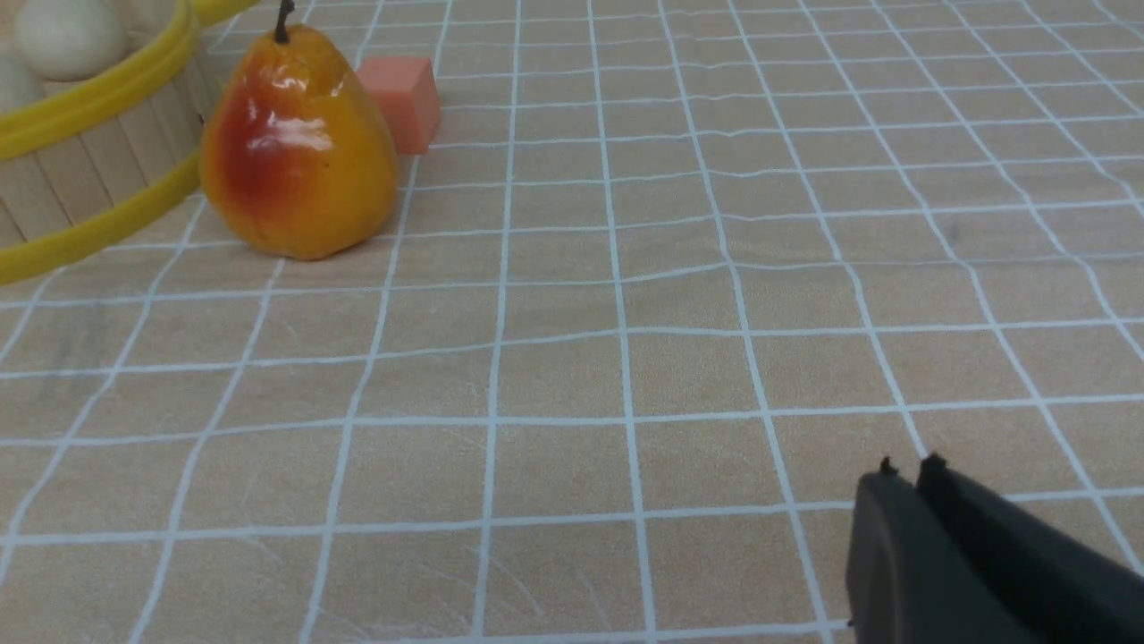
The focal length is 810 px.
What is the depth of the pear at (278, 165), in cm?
33.2
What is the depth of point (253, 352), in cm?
31.5
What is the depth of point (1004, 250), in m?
0.348
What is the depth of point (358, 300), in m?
0.338
